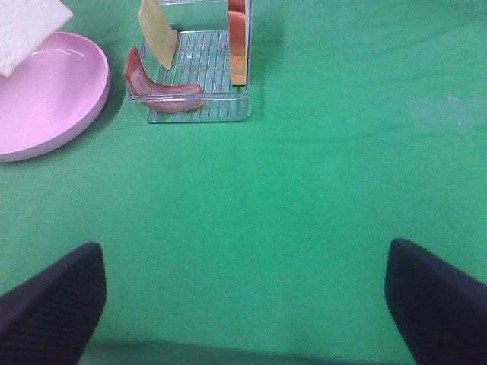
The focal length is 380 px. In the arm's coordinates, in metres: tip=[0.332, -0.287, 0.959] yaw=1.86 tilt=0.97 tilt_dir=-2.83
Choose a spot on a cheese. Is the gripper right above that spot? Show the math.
Cheese: pixel (27, 13)
Going straight down, the gripper lands: below the picture
Error right in the picture ≈ -0.213 m
Error up in the picture ≈ 0.303 m
Picture right, in the arm's axes = (cos(yaw), sin(yaw)) = (cos(1.86), sin(1.86)) = (-0.285, 0.958)
Picture up, in the arm's axes = (-sin(yaw), cos(yaw)) = (-0.958, -0.285)
Move = error right × picture right + error up × picture up = -0.213 × (-0.285, 0.958) + 0.303 × (-0.958, -0.285) = (-0.230, -0.290) m
Goal = tip + move = (0.332, -0.287) + (-0.230, -0.290) = (0.102, -0.577) m
Length of the move = √((-0.230)² + (-0.290)²) = 0.370 m
Lined up (within 0.02 m)? 0.370 ≥ 0.02, so no
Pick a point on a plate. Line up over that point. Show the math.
Plate: pixel (55, 94)
Going straight down, the gripper lands: below the picture
Error right in the picture ≈ -0.226 m
Error up in the picture ≈ 0.294 m
Picture right, in the arm's axes = (cos(yaw), sin(yaw)) = (cos(1.86), sin(1.86)) = (-0.285, 0.958)
Picture up, in the arm's axes = (-sin(yaw), cos(yaw)) = (-0.958, -0.285)
Move = error right × picture right + error up × picture up = -0.226 × (-0.285, 0.958) + 0.294 × (-0.958, -0.285) = (-0.217, -0.300) m
Goal = tip + move = (0.332, -0.287) + (-0.217, -0.300) = (0.115, -0.587) m
Length of the move = √((-0.217)² + (-0.300)²) = 0.370 m
Already lined up (within 0.02 m)? 0.370 ≥ 0.02, so no
